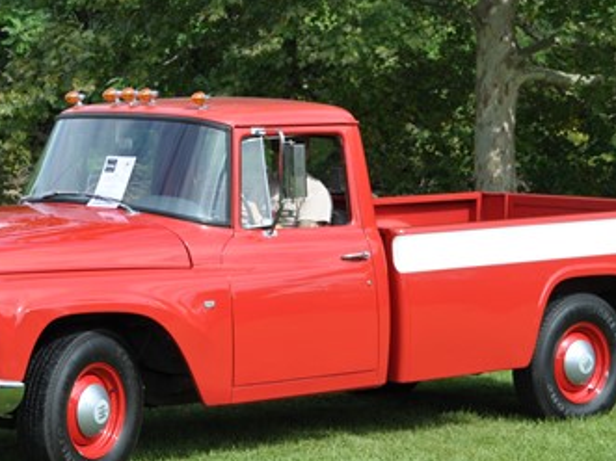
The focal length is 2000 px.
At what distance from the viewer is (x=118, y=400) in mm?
10192

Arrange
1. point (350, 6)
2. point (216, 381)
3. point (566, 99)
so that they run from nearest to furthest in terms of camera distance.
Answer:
1. point (216, 381)
2. point (350, 6)
3. point (566, 99)

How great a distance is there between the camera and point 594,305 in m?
12.3

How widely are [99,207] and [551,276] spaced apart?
2874 mm

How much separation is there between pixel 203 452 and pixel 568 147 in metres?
16.3

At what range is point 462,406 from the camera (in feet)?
42.5

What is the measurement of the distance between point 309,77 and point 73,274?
16.3 m

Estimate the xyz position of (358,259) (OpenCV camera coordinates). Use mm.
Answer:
(279, 160, 11090)

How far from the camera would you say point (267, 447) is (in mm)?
11167

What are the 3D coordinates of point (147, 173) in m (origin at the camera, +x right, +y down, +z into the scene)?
(-0.87, -0.31, 10.86)

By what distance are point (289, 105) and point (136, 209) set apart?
1.26m

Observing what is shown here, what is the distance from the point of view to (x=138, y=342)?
10715 mm

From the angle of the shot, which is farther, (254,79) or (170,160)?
(254,79)

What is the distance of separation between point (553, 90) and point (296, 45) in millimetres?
3736

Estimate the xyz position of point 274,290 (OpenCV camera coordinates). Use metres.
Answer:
(-0.18, 0.32, 10.68)

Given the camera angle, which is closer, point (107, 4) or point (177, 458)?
point (177, 458)

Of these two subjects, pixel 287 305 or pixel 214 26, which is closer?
pixel 287 305

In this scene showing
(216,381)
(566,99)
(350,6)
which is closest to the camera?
(216,381)

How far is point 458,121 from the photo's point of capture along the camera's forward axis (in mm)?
26792

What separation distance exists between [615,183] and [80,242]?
16.9 meters

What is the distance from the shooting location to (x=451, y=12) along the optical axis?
23.6 m

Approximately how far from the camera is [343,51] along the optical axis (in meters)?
20.9

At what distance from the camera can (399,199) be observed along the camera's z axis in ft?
44.9
